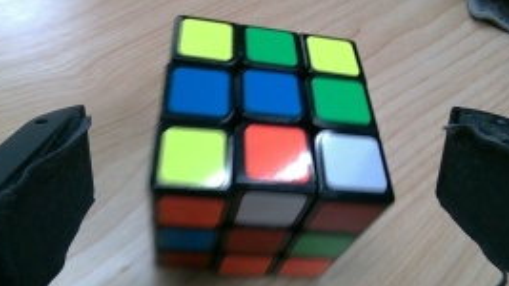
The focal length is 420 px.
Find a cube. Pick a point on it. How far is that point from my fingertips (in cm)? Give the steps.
Where the fingertips would meet: pixel (258, 147), depth ≈ 11.4 cm
Cube: pixel (267, 140), depth ≈ 8.9 cm
Forward = object depth − fingertip depth = 8.9 − 11.4 = -2.5 cm
Right of the fingertips ≈ 0.0 cm
Down from the fingertips ≈ -0.3 cm
Total distance = √(forward² + right² + down²) = √((-2.5)² + 0.0² + (-0.3)²) = 2.5 cm
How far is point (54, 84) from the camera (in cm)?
17.2
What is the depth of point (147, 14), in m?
0.207
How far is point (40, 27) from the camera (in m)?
0.191
